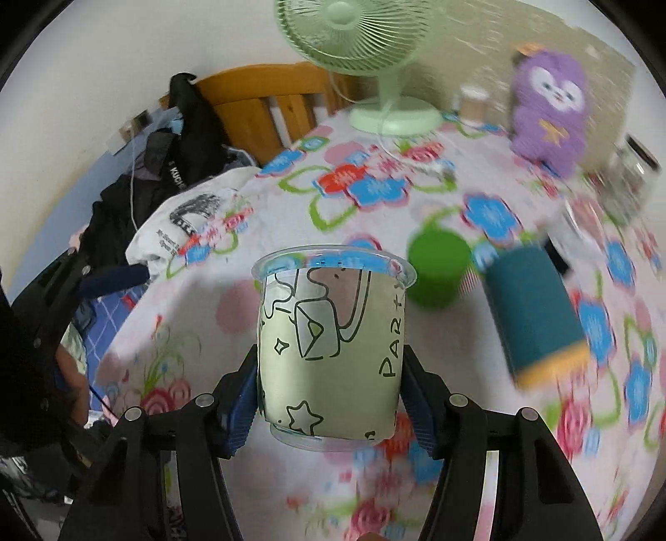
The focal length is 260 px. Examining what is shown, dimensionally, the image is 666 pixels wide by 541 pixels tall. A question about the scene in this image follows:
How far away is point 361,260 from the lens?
0.290 feet

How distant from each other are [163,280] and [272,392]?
0.898ft

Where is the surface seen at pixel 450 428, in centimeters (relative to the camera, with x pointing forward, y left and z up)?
(6.5, -3.8, -4.5)

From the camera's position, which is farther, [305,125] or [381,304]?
[305,125]

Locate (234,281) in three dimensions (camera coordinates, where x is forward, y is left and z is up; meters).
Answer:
(0.252, 0.099, 0.003)

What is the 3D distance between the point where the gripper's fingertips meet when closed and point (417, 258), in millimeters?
93

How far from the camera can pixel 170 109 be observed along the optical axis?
66.5 cm

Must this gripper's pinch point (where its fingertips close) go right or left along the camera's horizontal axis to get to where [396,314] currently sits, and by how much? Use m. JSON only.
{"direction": "right", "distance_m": 0.023}

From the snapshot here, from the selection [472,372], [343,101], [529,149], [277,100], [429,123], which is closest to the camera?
[472,372]

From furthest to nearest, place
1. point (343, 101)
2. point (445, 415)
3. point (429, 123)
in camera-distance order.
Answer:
point (343, 101), point (429, 123), point (445, 415)

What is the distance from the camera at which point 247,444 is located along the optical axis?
0.17 metres

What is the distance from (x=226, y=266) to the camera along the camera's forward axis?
0.27 meters

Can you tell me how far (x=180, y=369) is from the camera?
21.0 centimetres

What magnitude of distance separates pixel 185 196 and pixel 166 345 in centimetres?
46.9

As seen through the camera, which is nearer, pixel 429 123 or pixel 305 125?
pixel 429 123

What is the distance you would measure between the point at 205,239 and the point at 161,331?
0.13m

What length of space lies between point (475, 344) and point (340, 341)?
0.15m

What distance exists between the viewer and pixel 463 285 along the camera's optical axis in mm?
204

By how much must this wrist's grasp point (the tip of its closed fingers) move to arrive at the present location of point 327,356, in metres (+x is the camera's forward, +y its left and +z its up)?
(-0.049, 0.002, 0.013)

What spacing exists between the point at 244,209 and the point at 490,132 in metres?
0.44

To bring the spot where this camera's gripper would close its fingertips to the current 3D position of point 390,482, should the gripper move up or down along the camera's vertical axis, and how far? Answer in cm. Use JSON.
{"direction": "down", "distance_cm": 10.3}

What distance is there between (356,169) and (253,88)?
1.687 feet

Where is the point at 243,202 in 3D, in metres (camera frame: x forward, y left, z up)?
(0.320, 0.119, 0.111)

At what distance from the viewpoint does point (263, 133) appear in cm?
69.9

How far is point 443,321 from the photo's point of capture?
0.632 feet

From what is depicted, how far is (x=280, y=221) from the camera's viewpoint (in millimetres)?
285
